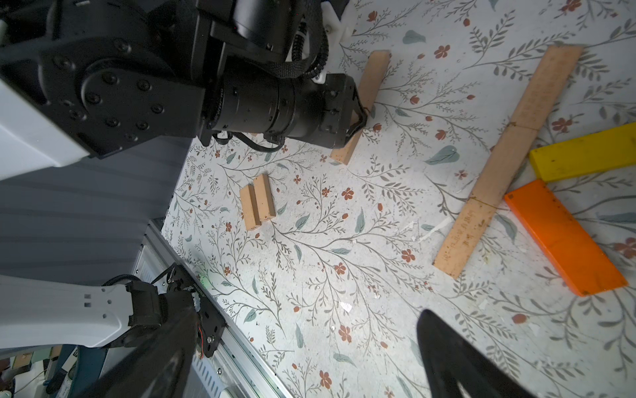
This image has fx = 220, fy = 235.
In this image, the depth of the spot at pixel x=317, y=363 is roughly 30.0 cm.
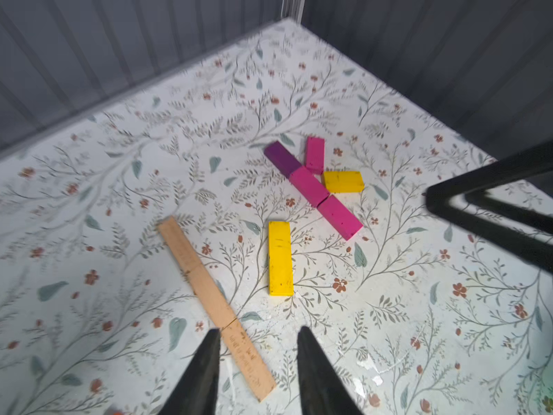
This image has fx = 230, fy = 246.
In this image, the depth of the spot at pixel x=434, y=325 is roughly 30.8 cm.
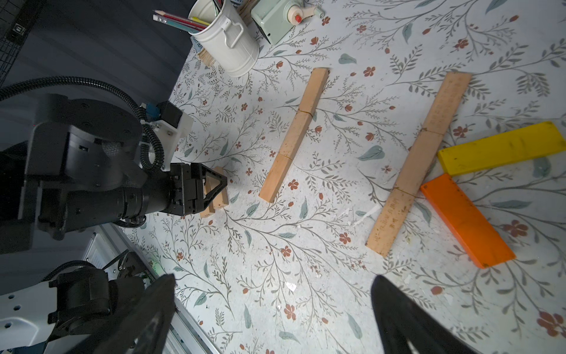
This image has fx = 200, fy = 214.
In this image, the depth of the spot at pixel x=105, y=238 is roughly 54.7 cm.
